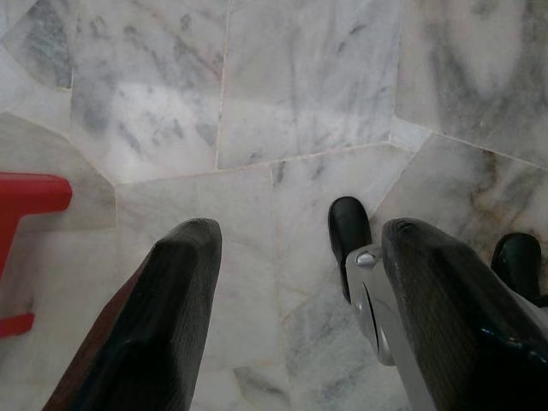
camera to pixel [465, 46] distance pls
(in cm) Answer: 61.0
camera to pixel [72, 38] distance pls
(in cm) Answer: 70.3
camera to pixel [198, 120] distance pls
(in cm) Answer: 66.7
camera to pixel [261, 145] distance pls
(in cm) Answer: 65.4
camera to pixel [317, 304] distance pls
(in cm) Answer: 65.7
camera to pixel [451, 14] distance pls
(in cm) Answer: 61.0
